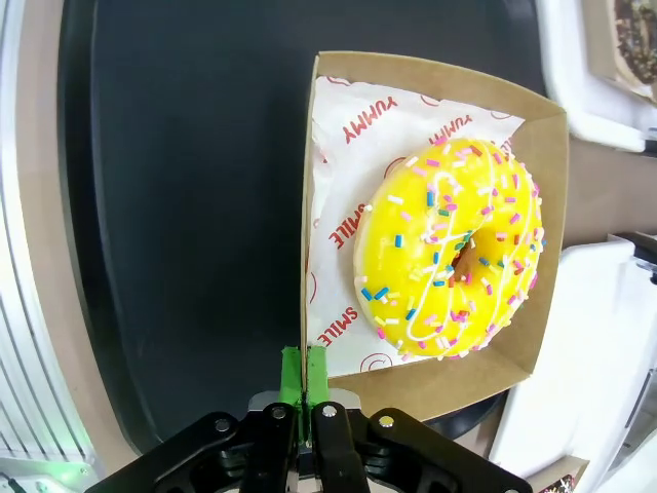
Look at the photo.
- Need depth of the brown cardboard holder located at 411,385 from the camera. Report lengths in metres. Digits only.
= 0.167
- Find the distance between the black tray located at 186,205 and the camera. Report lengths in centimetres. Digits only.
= 16.8
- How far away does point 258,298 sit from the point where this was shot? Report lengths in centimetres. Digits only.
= 18.9
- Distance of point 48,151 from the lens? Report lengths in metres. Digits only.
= 0.139
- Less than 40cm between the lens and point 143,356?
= Yes.
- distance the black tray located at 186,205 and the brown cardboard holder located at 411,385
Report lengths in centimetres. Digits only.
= 13.8
